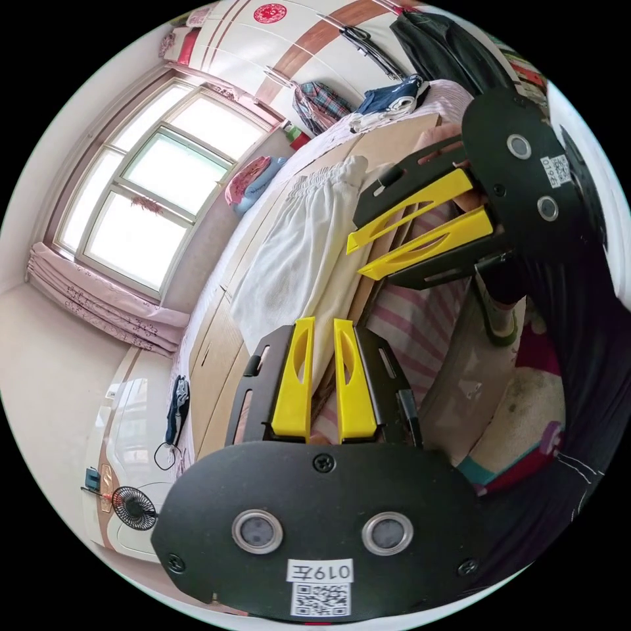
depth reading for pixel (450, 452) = 21.0 in
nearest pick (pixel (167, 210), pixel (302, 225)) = Pixel (302, 225)
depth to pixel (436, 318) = 11.9 in
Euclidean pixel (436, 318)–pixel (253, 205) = 84.0 in
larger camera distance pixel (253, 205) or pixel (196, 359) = Pixel (253, 205)
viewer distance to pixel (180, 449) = 27.5 in
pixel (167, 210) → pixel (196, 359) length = 92.8 in
